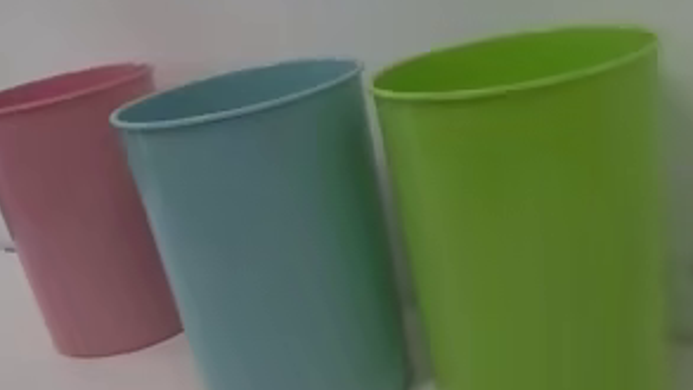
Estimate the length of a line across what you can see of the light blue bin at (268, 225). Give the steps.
Real size ≈ 14.0 cm
Edge pixels: (174, 285), (381, 220)
Size in the image = √((381 - 174)² + (285 - 220)²) = 217 px
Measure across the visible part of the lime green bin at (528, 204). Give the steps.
Real size ≈ 14.0 cm
Edge pixels: (408, 249), (661, 241)
Size in the image = √((661 - 408)² + (249 - 241)²) = 253 px
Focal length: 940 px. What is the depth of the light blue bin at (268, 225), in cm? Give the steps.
Depth = focal length × real size / size in the image = 940 × 14.0 / 217 = 60.6 cm
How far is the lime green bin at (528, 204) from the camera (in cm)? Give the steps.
Depth = focal length × real size / size in the image = 940 × 14.0 / 253 = 52.0 cm
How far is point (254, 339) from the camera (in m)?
0.591
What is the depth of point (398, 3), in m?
0.661
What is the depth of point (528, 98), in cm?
44.6
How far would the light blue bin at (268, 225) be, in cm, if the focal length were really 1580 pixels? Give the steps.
Depth = focal length × real size / size in the image = 1580 × 14.0 / 217 = 101.9 cm
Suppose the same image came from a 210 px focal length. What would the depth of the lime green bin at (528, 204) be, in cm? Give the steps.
Depth = focal length × real size / size in the image = 210 × 14.0 / 253 = 11.6 cm
